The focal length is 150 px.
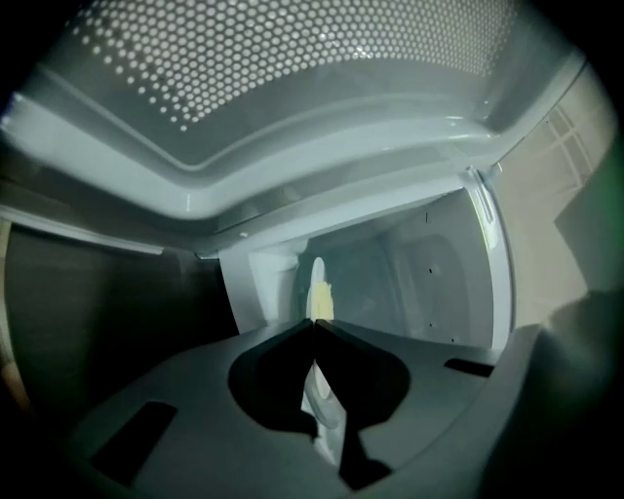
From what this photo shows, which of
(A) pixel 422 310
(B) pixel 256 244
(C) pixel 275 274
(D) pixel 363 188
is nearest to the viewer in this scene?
(D) pixel 363 188

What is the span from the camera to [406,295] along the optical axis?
0.272 metres

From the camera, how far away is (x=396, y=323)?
0.985 ft

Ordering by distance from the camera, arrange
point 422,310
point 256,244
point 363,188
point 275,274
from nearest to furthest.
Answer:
point 363,188, point 256,244, point 275,274, point 422,310

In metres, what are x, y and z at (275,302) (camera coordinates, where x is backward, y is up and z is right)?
(-0.116, -0.044, -0.030)

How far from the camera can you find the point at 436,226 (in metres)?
0.131

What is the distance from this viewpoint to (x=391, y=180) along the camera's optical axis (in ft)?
0.234

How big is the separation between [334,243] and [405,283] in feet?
0.553

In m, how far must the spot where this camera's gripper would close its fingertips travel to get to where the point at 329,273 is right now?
0.220

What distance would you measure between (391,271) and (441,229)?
194mm

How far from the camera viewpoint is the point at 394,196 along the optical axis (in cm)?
8.6

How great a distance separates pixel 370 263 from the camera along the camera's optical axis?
322 millimetres

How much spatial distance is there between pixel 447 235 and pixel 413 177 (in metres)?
0.095

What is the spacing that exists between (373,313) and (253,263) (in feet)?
1.031

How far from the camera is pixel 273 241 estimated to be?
0.097 metres

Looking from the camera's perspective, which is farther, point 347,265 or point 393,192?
point 347,265

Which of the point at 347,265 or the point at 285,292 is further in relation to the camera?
the point at 347,265

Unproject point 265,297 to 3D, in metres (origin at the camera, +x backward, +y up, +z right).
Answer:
(-0.105, -0.036, -0.034)

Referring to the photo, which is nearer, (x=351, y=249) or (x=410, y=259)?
(x=410, y=259)

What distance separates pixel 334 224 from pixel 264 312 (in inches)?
3.04

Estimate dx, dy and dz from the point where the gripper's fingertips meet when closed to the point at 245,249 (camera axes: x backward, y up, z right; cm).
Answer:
(1.2, 5.4, -5.4)

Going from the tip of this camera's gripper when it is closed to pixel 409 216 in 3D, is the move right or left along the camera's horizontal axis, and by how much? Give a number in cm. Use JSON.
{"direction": "right", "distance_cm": 12.8}

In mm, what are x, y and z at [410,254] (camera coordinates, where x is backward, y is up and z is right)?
(-222, -9, 168)

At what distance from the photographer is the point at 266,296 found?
0.106m

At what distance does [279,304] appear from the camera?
0.400 feet

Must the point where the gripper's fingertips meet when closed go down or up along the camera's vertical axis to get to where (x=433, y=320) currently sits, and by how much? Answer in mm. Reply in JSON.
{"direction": "down", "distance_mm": 66}

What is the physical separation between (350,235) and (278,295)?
21.2 cm
